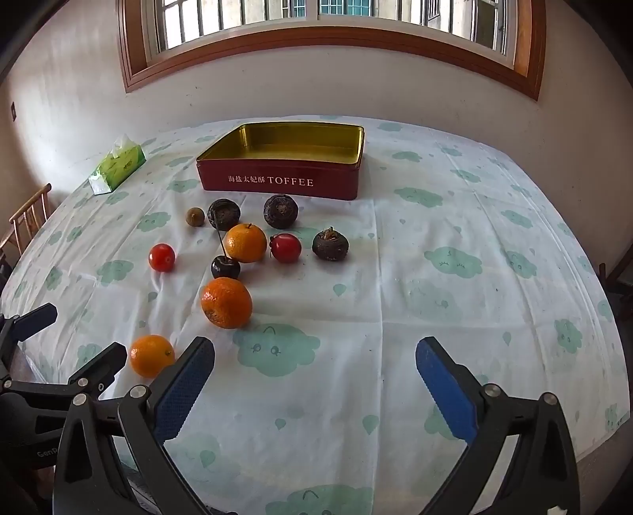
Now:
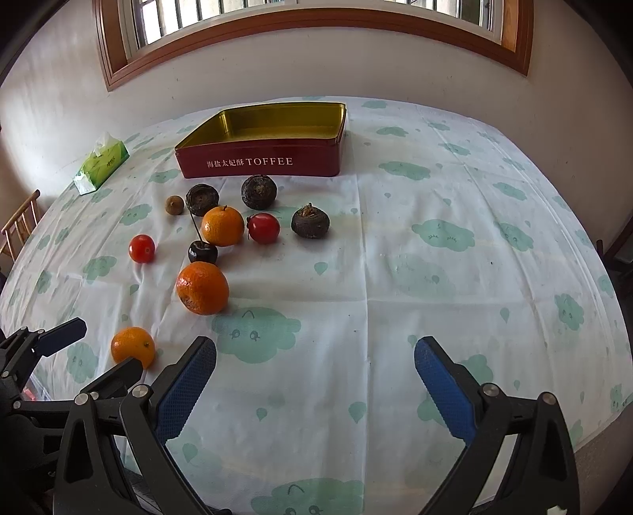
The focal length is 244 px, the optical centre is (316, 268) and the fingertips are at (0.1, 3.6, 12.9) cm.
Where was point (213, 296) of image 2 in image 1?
[238, 311]
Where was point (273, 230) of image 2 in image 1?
[295, 251]
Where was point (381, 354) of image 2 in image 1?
[394, 372]
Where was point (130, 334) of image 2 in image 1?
[151, 341]
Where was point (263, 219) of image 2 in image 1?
[286, 239]
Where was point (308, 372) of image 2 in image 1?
[326, 387]
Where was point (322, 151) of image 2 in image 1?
[342, 175]
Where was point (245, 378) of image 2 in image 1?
[265, 390]
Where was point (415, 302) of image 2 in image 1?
[426, 324]
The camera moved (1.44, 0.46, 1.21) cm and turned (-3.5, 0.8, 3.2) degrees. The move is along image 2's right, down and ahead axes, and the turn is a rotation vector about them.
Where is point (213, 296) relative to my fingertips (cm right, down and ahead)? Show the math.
Same point in image 1: (238, 311)
Lens distortion: too large to triangulate
Estimated depth ≈ 16.0 cm
Right of the camera ≈ -7.2 cm
Down from the camera ≈ 1.9 cm
Offset = (right, down, depth) - fingertips = (-7.2, 1.9, 16.0) - (0.1, 3.6, 12.9) = (-7.3, -1.7, 3.1) cm
Between the fingers? no
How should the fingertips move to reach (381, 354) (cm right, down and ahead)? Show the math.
Same point in image 1: (394, 372)
Lens distortion: too large to triangulate
Estimated depth ≈ 15.6 cm
Right of the camera ≈ 4.5 cm
Down from the camera ≈ 5.9 cm
Offset = (right, down, depth) - fingertips = (4.5, 5.9, 15.6) - (0.1, 3.6, 12.9) = (4.4, 2.3, 2.7) cm
Between the fingers? no
